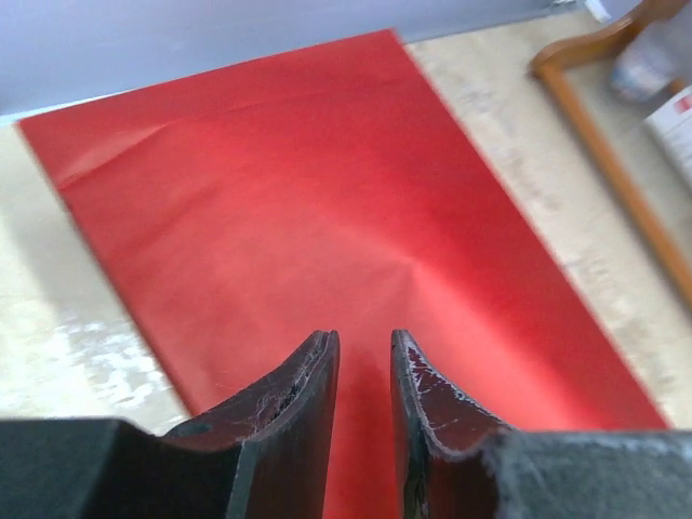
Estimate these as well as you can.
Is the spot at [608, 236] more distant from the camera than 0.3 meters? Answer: yep
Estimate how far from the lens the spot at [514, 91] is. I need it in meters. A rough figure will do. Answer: 0.45 meters
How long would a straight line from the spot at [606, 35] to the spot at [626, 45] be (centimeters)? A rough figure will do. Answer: 4 centimeters
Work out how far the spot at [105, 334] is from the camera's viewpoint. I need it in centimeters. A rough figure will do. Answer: 29 centimeters
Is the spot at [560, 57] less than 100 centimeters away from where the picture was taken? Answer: yep
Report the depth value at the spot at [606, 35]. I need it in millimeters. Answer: 452 millimeters
